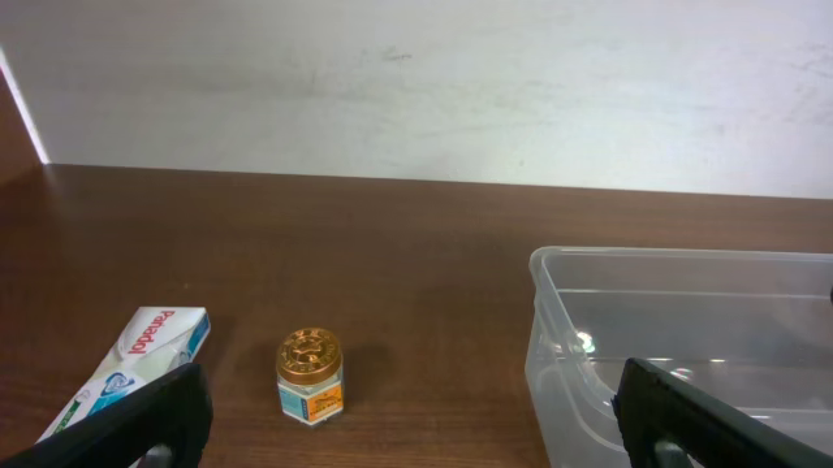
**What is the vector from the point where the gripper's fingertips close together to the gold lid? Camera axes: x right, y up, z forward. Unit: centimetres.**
(-6.7, -3.7, 16.7)

